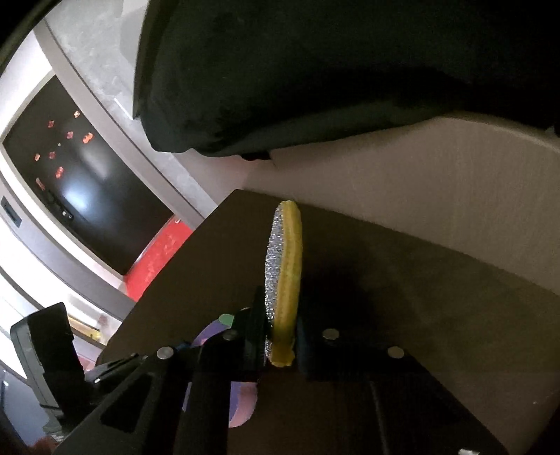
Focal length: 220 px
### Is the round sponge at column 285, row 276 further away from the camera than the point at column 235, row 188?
No

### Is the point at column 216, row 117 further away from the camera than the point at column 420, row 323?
Yes

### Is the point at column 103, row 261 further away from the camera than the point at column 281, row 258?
Yes

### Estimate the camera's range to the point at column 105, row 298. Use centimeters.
Approximately 62.8 centimetres.

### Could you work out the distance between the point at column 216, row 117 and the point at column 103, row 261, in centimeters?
The distance is about 244.6 centimetres.

